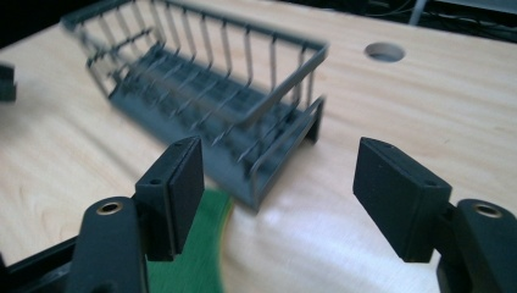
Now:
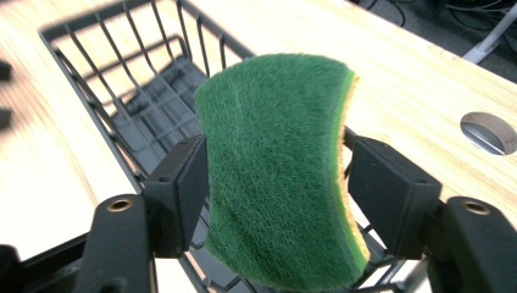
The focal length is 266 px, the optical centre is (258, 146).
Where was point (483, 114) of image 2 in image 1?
[379, 43]
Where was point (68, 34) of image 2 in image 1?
[81, 23]
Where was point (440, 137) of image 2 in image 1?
[352, 61]
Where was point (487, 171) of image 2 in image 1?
[386, 72]
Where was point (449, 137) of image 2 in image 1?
[358, 60]
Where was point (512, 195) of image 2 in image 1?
[404, 81]
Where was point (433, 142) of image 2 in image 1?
[348, 65]
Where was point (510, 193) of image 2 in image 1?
[402, 80]
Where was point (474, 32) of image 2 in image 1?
hidden
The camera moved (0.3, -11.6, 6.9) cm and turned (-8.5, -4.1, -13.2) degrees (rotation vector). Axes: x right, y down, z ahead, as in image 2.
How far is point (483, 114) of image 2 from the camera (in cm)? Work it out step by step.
Same point in image 1: (379, 43)
Lens distortion: small
Without the rotation = (379, 43) rotated by (8.5, 4.1, 13.2) degrees = (439, 27)
Parallax in y = 27 - 114 = -87 px
Pixels from centre = 27 - 146 = -119 px
Depth = (focal length * move down - pixels from centre * move ahead) / parallax = (266 * (-11.6) - (-119) * 6.9) / (-87) = (-3085.6 - (-821.1)) / (-87) = -2264.5 / (-87) = 26.0 cm
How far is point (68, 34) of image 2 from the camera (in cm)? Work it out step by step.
Same point in image 1: (81, 23)
Lens distortion: small
Without the rotation = (81, 23) rotated by (8.5, 4.1, 13.2) degrees = (130, -61)
Parallax in y = -61 - 34 = -95 px
Pixels from centre = -61 - 146 = -207 px
Depth = (focal length * move down - pixels from centre * move ahead) / parallax = (266 * (-11.6) - (-207) * 6.9) / (-95) = (-3085.6 - (-1428.3)) / (-95) = -1657.3 / (-95) = 17.4 cm
